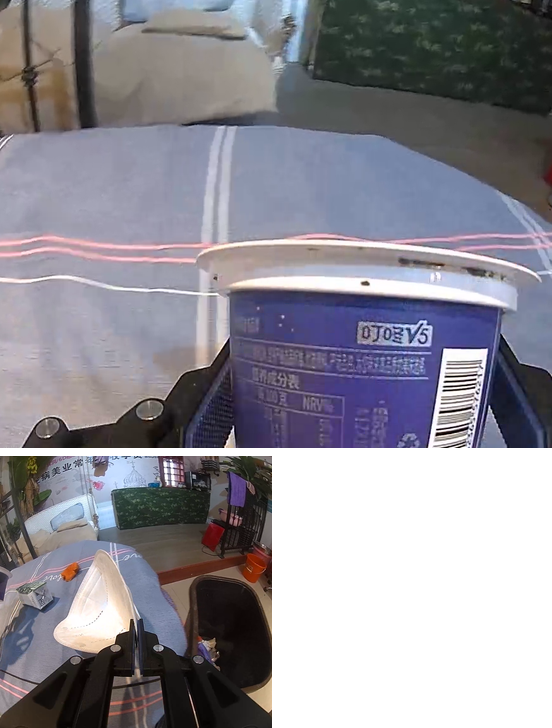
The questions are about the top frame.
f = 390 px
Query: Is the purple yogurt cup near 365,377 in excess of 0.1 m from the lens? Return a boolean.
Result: false
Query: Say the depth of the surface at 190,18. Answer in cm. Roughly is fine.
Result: Estimated at 125 cm.
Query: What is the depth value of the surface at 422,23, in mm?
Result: That's 1832 mm.
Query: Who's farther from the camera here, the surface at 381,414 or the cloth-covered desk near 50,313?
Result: It would be the cloth-covered desk near 50,313.
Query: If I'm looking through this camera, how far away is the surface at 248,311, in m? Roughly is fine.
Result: Looks like 0.09 m.
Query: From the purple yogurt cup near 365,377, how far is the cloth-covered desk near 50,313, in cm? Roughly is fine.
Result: Somewhere around 25 cm.
